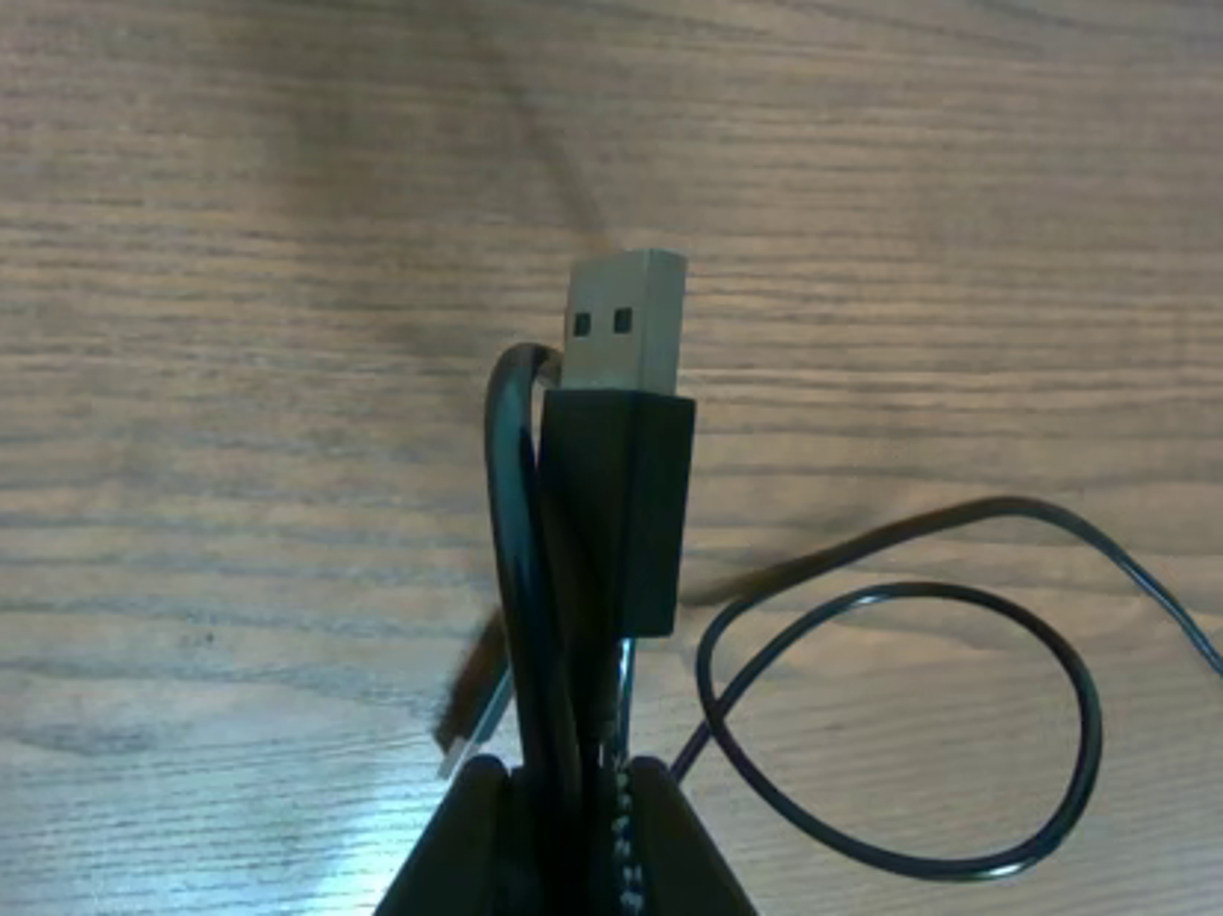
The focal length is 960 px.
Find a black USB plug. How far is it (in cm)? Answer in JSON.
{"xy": [618, 424], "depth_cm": 8.9}
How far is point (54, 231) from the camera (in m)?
0.24
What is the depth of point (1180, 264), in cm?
31.7
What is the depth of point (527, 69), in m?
0.26
